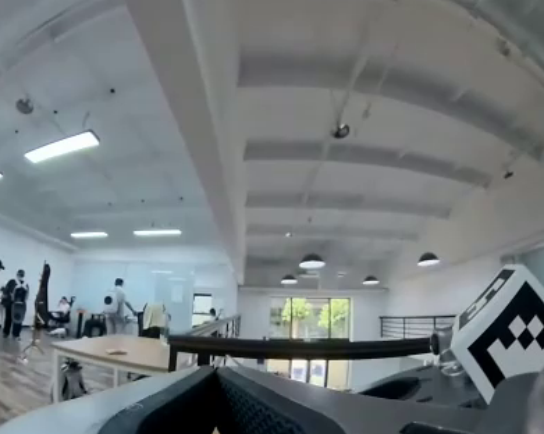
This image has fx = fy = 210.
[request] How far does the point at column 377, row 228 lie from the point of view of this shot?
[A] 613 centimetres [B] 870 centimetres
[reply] A
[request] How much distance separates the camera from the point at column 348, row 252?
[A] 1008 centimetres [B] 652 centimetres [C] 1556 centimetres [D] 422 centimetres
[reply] B
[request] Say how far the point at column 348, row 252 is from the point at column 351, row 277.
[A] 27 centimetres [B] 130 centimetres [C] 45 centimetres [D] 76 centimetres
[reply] D
